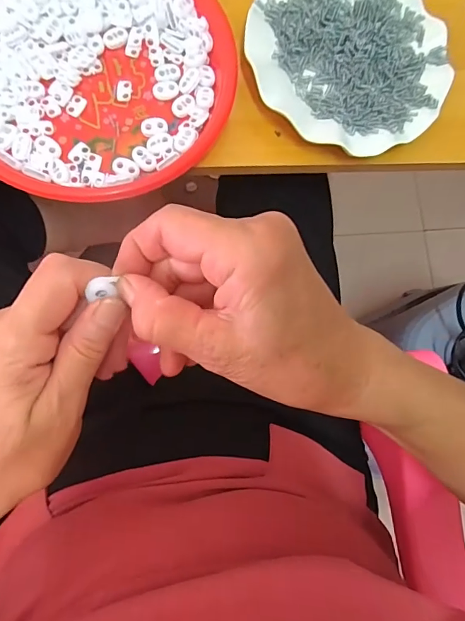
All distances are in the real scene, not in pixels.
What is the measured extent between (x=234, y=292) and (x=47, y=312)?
0.081m

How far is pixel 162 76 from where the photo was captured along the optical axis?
14.41 inches

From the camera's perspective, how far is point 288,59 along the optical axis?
38.2 cm

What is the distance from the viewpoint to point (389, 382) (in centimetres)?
19.7

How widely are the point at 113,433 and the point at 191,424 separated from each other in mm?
76

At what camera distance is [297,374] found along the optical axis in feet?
0.584

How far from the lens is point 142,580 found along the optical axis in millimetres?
230

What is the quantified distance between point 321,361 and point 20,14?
37.3cm

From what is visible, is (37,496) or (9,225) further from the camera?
(9,225)

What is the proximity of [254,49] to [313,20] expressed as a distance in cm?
6.2

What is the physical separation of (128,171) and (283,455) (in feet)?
0.863

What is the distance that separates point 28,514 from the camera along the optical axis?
1.014 feet

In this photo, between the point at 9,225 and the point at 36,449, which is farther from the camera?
the point at 9,225

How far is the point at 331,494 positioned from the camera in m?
0.321

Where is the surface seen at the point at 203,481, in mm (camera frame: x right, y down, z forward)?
(-21, 125, 298)

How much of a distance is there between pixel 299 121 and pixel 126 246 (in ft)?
0.799

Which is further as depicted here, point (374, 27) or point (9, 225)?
point (9, 225)

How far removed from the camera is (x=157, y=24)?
369 mm

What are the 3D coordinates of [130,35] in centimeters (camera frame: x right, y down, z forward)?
(-8.8, -23.4, 36.8)

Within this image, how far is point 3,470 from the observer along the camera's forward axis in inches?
7.07

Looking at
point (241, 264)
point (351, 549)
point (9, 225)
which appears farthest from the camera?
point (9, 225)

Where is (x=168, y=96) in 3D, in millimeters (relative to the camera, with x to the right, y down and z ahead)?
(-55, -181, 365)

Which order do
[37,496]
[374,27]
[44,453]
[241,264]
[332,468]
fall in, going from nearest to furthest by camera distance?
[241,264]
[44,453]
[37,496]
[332,468]
[374,27]
